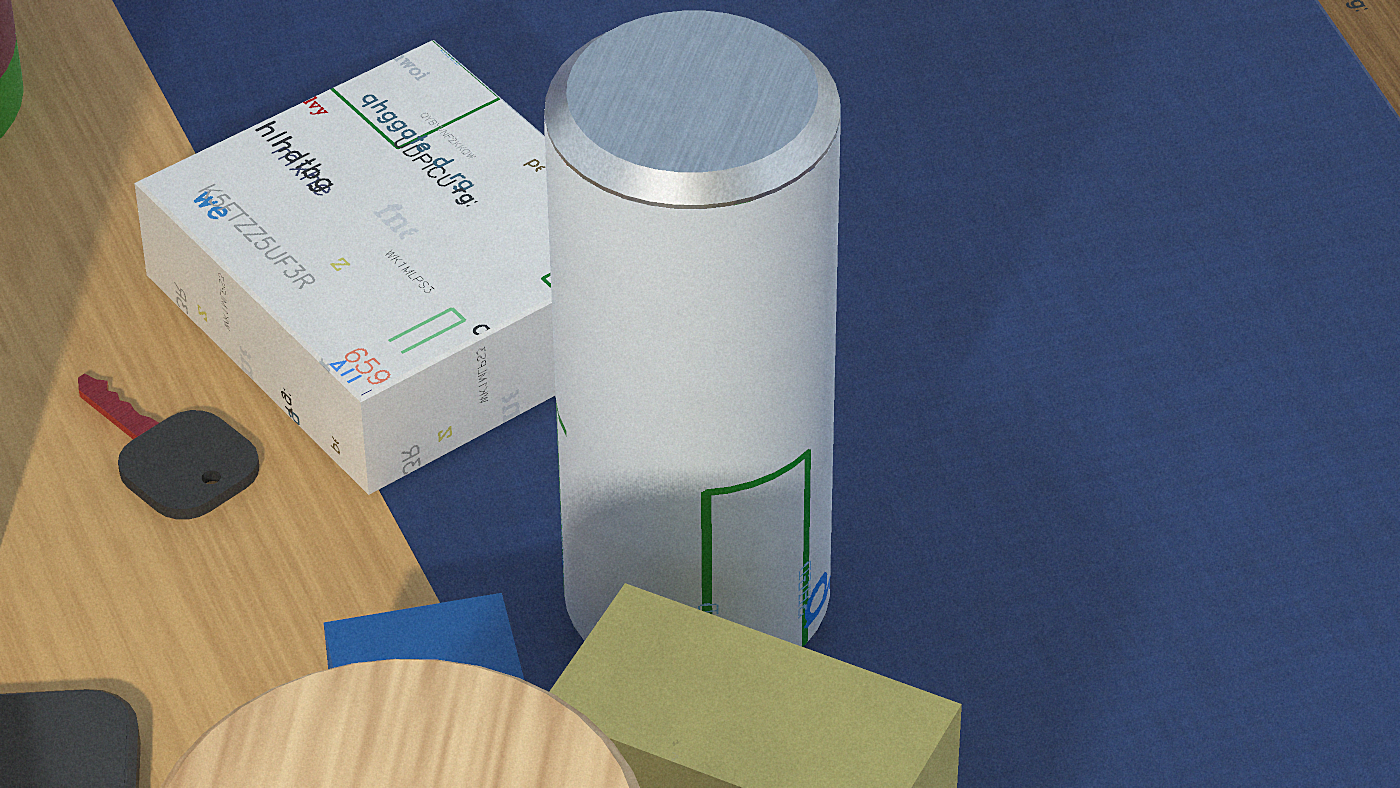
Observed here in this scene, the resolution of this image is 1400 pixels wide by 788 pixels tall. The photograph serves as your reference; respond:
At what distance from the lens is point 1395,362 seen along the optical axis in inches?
35.00

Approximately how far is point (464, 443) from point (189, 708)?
8.9 centimetres

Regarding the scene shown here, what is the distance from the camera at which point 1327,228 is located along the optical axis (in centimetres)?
92.0

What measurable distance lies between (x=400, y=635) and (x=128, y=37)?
0.771 ft

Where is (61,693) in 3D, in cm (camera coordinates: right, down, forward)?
(-12.4, 5.8, 81.2)

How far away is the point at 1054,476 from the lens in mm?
865

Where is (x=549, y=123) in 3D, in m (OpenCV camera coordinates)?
(-0.027, -0.048, 0.746)

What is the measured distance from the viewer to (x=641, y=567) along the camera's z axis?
797 mm

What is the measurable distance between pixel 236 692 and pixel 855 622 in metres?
0.123

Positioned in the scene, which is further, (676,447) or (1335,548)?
(1335,548)

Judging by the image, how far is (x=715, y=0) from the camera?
0.978m

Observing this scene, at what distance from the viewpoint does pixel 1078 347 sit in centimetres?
89.3

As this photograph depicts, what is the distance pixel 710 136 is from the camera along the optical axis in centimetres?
73.8

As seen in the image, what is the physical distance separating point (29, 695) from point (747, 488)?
0.484ft

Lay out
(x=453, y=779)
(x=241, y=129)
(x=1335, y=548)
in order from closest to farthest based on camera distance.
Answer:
(x=453, y=779)
(x=1335, y=548)
(x=241, y=129)

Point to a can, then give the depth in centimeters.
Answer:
[695, 318], 74.9 centimeters

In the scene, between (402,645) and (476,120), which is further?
(476,120)

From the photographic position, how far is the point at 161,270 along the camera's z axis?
90.1cm
